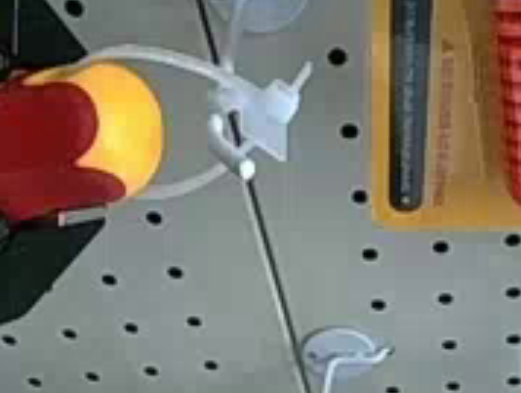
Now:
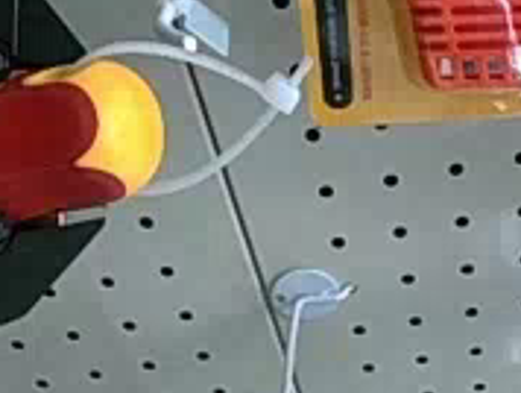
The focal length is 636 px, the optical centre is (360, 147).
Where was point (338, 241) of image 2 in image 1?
[378, 304]
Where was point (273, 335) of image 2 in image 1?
[302, 391]
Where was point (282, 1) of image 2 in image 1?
[339, 57]
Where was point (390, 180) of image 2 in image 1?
[440, 247]
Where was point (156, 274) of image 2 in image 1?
[183, 323]
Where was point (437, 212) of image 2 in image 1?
[488, 281]
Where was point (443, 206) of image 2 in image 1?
[495, 276]
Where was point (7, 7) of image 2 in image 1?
on the gripper
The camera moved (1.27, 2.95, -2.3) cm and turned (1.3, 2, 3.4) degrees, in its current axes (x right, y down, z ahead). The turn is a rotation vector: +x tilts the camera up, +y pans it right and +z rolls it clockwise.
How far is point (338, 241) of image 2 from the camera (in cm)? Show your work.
In image 1: (378, 304)
Lens distortion: small
Corrected for the turn = (378, 304) rotated by (-1.3, -2, -3.4) degrees = (366, 319)
Disparity in y = 319 - 241 = 78 px
Pixels from centre = 319 - 147 = 172 px
Depth = (focal length * move down - pixels from centre * move ahead) / disparity = (636 * 2.95 - 172 * (-2.3)) / 78 = (1876.2 - (-395.6)) / 78 = 2271.8 / 78 = 29.1 cm
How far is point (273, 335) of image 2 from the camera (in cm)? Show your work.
In image 1: (302, 391)
Lens distortion: small
Corrected for the turn = (302, 391) rotated by (-1.3, -2, -3.4) degrees = (294, 412)
Disparity in y = 412 - 335 = 77 px
Pixels from centre = 412 - 147 = 265 px
Depth = (focal length * move down - pixels from centre * move ahead) / disparity = (636 * 2.95 - 265 * (-2.3)) / 77 = (1876.2 - (-609.5)) / 77 = 2485.7 / 77 = 32.3 cm
